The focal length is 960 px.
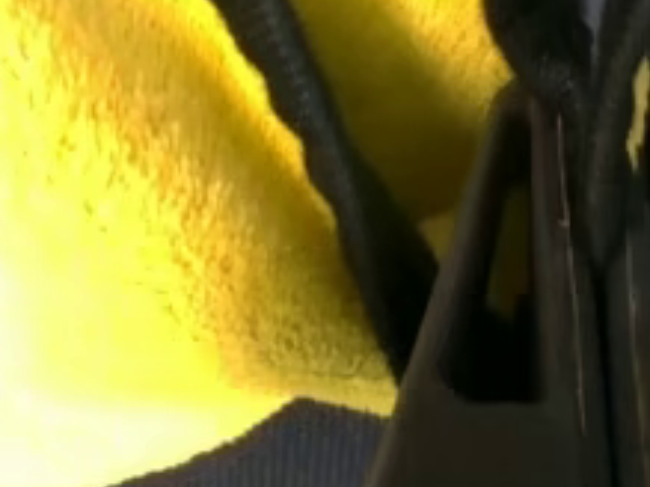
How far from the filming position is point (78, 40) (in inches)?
4.75

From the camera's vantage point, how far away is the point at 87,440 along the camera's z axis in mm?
140

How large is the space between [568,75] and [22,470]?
0.308 ft

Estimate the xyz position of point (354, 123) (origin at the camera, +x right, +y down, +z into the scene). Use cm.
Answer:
(0.5, -1.7, 13.2)

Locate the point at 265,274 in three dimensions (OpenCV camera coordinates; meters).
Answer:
(-0.007, 0.004, 0.129)

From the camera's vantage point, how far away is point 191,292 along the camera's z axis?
128 millimetres

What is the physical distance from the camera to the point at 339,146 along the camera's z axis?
0.417 ft

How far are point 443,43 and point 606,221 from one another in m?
0.04

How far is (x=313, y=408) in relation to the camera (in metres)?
0.16

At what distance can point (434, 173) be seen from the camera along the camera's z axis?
0.435 feet

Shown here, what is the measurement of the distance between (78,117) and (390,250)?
0.04 m

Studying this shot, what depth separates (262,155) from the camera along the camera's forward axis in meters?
0.13

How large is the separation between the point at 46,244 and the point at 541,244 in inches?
2.51

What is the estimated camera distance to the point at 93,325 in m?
0.13

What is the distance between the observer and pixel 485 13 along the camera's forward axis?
12.1 cm

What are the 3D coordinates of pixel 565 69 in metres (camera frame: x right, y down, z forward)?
(0.029, -0.021, 0.111)

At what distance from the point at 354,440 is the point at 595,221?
0.246 feet

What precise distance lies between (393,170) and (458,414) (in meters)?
0.05
